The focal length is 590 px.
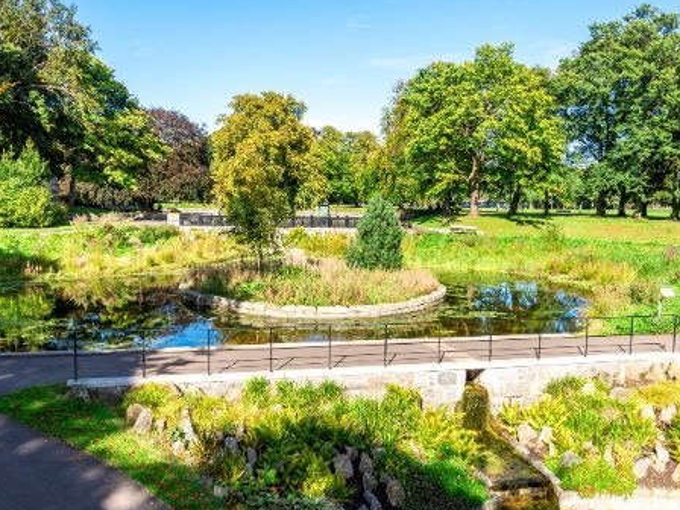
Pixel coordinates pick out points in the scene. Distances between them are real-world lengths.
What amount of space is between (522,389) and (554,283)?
2039cm

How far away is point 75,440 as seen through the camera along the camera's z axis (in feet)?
38.2

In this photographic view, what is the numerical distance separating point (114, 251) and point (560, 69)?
163 feet

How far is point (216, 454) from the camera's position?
37.7ft

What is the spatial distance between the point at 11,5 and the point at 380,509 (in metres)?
57.2

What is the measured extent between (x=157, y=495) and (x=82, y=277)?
27114mm

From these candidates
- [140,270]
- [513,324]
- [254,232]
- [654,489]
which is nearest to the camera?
[654,489]

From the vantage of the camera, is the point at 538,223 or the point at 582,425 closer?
the point at 582,425

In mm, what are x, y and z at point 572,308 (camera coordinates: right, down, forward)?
(10803, 2502, 27141)

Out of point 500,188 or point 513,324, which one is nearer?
point 513,324

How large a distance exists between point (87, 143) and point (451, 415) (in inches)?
1920

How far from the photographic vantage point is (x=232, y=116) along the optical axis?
133 ft

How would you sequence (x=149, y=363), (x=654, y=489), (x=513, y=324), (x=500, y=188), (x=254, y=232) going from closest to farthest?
1. (x=654, y=489)
2. (x=149, y=363)
3. (x=513, y=324)
4. (x=254, y=232)
5. (x=500, y=188)

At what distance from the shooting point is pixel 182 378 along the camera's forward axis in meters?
14.3

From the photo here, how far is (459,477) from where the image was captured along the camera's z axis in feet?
41.3

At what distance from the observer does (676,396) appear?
51.2 ft

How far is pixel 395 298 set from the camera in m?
26.9

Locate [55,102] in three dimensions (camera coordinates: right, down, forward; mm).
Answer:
(-25167, -13480, 52016)

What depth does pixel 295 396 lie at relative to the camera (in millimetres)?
14203

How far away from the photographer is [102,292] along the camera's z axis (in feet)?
98.6

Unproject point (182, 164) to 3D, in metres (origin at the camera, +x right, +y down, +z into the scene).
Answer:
(-20.47, -11.75, 76.52)

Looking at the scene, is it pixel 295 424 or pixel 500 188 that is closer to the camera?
pixel 295 424

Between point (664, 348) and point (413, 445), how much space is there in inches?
396
